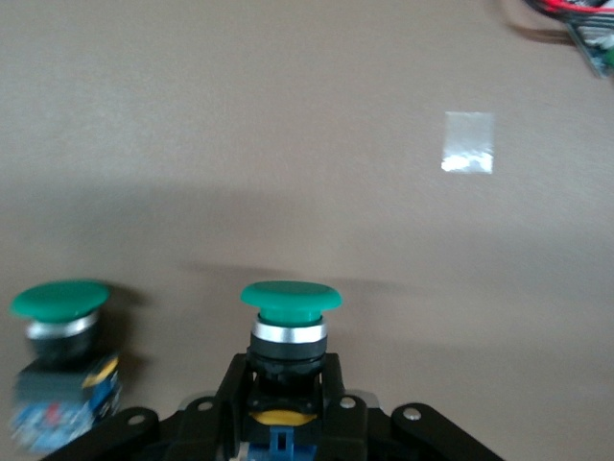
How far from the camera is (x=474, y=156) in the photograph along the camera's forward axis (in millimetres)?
187

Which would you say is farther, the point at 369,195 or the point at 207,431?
the point at 369,195

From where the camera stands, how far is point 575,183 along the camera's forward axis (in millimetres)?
187

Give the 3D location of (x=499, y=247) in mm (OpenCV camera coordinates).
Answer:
(98, 7, 192)

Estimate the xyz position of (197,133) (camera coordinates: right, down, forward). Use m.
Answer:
(-0.057, -0.051, 0.187)

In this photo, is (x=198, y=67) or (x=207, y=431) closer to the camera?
(x=207, y=431)

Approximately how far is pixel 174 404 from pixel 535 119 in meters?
0.243

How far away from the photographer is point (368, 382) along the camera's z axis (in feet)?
0.665

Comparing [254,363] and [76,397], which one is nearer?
[254,363]

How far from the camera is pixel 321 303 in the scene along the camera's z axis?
13.9cm

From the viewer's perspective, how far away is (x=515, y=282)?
195mm

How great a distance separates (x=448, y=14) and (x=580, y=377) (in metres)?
0.202

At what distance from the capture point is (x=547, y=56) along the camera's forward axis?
7.07 inches

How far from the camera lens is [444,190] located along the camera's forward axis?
0.619 feet

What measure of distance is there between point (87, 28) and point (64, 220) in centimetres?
9.7

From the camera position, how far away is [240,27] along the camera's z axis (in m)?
0.180

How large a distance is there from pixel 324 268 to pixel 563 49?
0.159 meters

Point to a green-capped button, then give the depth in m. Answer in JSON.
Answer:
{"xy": [60, 360], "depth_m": 0.179}
